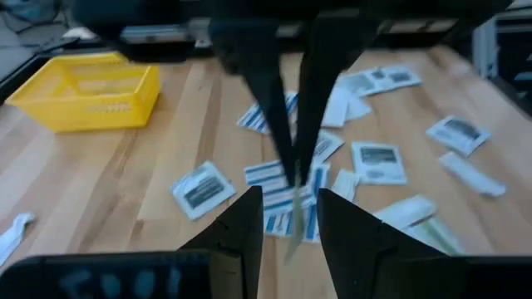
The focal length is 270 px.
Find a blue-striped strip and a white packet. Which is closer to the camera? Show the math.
Blue-striped strip: at (311, 227), depth ~ 23.7 cm
White packet: at (202, 189), depth ~ 27.1 cm
Compare the depths: 23.7 < 27.1
Answer: blue-striped strip
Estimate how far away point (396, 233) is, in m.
0.068
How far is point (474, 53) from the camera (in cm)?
40.4
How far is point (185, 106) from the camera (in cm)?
37.3
